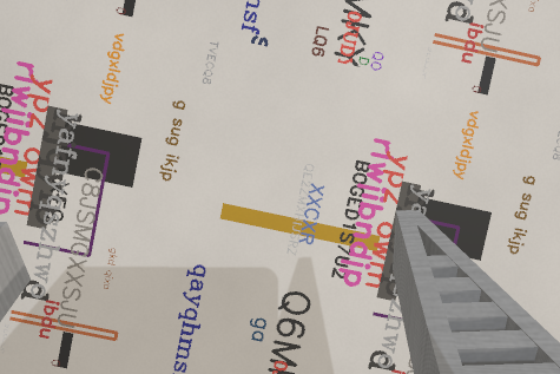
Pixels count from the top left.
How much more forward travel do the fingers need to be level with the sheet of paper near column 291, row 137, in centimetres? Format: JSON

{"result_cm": 7.8}

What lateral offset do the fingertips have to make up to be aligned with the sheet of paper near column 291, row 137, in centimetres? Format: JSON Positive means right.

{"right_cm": 1.2}

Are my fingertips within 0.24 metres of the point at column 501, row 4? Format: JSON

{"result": true}

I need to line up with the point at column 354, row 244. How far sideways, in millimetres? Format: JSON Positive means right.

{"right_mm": 32}

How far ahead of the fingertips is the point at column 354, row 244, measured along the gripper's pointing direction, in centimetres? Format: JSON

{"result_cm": 6.1}

